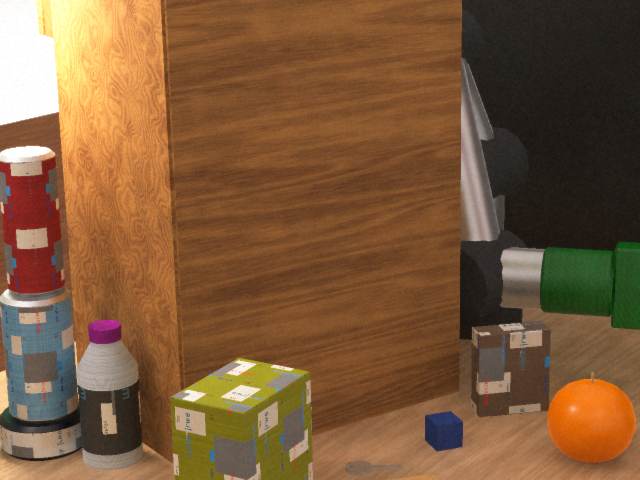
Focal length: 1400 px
### what depth is the cube located at (443, 431) at
(Unit: centimetres) Format: JSON
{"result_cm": 133}

### What's the camera's distance to the can located at (31, 221) in centimetres? Format: JSON
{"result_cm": 128}

### distance camera the spot at pixel (479, 143)
(Unit: centimetres) Format: JSON
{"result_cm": 156}

### What is the depth value of the key located at (367, 467) in centimetres? Format: JSON
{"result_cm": 130}

### At what distance from the camera does the spot at pixel (493, 355) appear in centimetres? Format: JSON
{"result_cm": 139}

### Find the real distance, not the image one, between the spot at pixel (162, 334) and the key located at (367, 467). (Unit: centimetres) Format: JSON
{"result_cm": 23}

### Need depth of the spot at pixel (356, 418) from the camera. (Unit: centimetres) Format: JSON
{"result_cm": 140}

